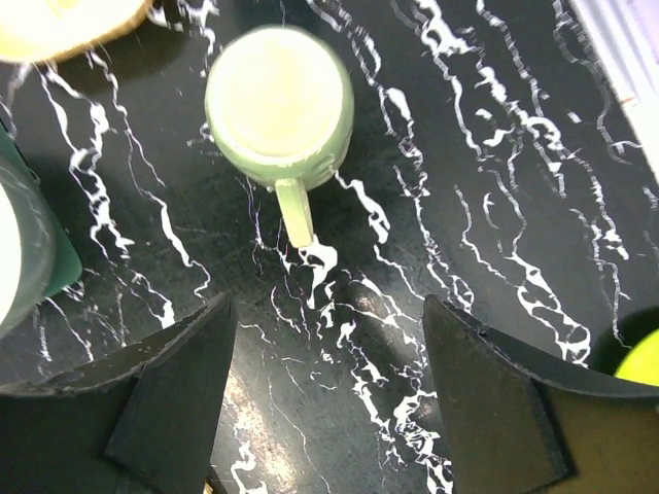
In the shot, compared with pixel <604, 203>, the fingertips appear lower.
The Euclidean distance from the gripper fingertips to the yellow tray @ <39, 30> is 314 mm.
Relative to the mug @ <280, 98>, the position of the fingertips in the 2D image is lower.
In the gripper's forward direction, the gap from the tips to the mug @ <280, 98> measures 118 mm.
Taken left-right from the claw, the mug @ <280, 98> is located 26 mm left.
